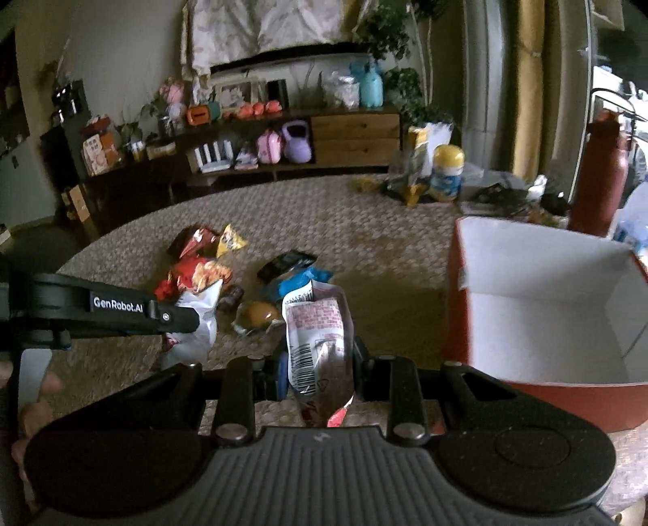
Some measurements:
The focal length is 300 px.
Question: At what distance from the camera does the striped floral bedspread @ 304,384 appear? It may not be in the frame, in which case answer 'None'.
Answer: None

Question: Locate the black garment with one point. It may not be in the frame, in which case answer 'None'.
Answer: None

Question: Point to the red box. It may not be in the frame, in which case answer 'None'.
Answer: 538,307

